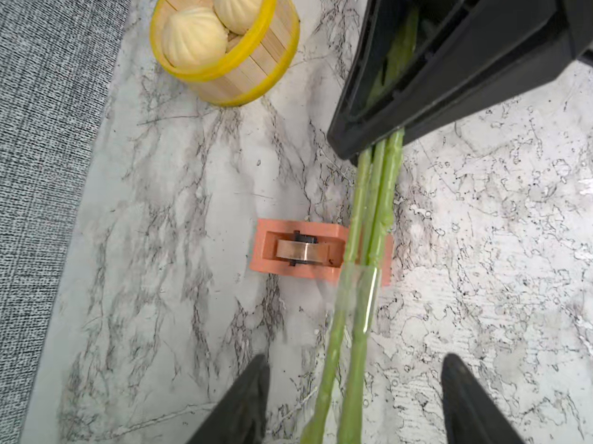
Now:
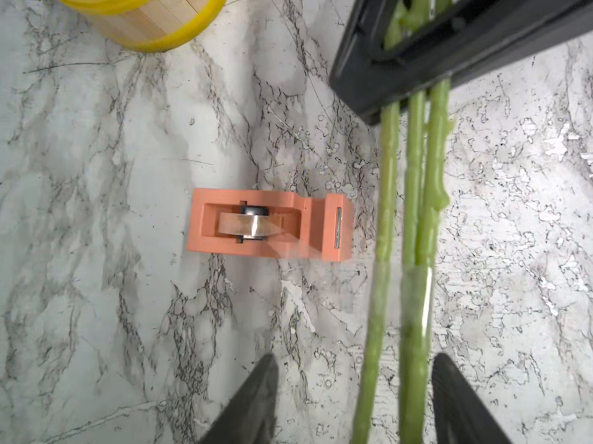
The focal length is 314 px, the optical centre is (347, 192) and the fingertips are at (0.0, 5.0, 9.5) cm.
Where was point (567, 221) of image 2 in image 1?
out of view
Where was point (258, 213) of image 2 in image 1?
[308, 241]
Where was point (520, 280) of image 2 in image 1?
[555, 318]
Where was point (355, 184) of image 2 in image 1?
[394, 218]
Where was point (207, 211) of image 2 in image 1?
[267, 238]
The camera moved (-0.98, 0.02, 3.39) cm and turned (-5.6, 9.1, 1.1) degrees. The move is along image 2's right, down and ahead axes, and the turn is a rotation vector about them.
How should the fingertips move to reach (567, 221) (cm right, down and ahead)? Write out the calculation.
In image 1: out of view, so can't triangulate
Depth ≈ 23.9 cm
Right of the camera ≈ 16.7 cm
Down from the camera ≈ 2.0 cm
From the fingertips = (right, down, depth) − fingertips = (16.7, 2.0, 23.9) − (0.0, 5.0, 9.5) = (16.7, -3.0, 14.4) cm
Would closing now pinch that exact spot? no
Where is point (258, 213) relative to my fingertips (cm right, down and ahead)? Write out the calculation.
In image 1: (308, 241)
Lens distortion: small
Corrected for the turn = (308, 241) rotated by (5.6, -9.1, -1.1) degrees = (257, 212)
Shift in x = 257 − 258 = -1 px, too small to triangulate
Depth ≈ 21.5 cm
Right of the camera = (x − centre x) × depth / focal length = (258 − 347) × 21.5 / 314 = -6.1 cm
Down from the camera = (y − centre y) × depth / focal length = (213 − 192) × 21.5 / 314 = 1.4 cm
From the fingertips = (right, down, depth) − fingertips = (-6.1, 1.4, 21.5) − (0.0, 5.0, 9.5) = (-6.1, -3.6, 12.0) cm
Would closing now pinch that exact spot? no
